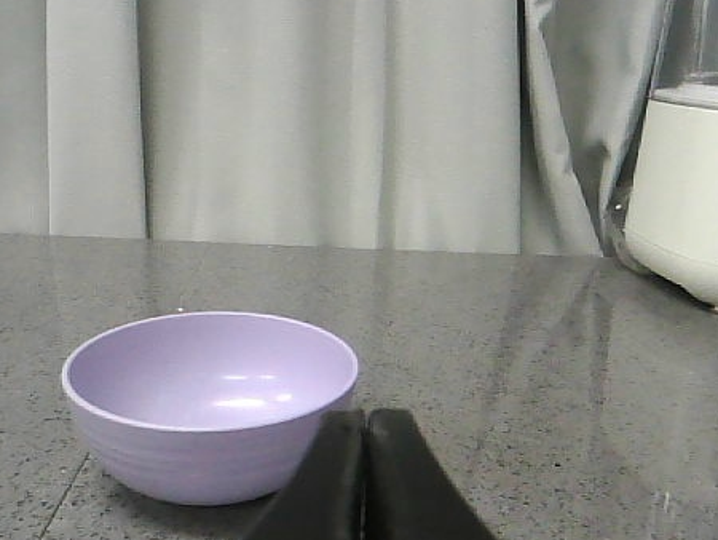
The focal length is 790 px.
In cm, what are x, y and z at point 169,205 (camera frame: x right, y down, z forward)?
(-19.1, -6.5, 80.6)

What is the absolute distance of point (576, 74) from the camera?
2.671 ft

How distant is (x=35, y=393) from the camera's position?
0.461 meters

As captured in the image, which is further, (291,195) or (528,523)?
(291,195)

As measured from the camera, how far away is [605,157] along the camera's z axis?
2.717ft

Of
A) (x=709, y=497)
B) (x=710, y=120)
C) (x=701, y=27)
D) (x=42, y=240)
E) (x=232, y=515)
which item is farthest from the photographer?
(x=42, y=240)

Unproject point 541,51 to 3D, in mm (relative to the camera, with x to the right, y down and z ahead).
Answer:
(175, -209, 763)

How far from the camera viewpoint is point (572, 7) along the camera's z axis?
2.588 ft

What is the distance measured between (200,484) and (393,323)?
29.8cm

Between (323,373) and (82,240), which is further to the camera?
(82,240)

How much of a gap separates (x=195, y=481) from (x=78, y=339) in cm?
25.8

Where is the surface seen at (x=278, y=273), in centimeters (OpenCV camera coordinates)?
(-7.2, 0.4, 71.2)

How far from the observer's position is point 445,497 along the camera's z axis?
9.1cm

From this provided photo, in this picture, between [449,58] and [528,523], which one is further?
[449,58]

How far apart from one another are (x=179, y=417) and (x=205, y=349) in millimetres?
39

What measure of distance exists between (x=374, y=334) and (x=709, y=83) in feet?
1.224

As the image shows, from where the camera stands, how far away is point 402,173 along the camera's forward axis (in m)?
0.812

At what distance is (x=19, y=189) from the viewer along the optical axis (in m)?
0.793

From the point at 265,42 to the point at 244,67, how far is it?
1.25 inches

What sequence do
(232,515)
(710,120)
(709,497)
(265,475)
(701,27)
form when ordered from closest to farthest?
(265,475), (232,515), (709,497), (710,120), (701,27)

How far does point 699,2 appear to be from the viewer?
0.718 m

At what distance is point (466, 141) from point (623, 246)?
18.7 centimetres

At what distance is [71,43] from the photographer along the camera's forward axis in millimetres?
741
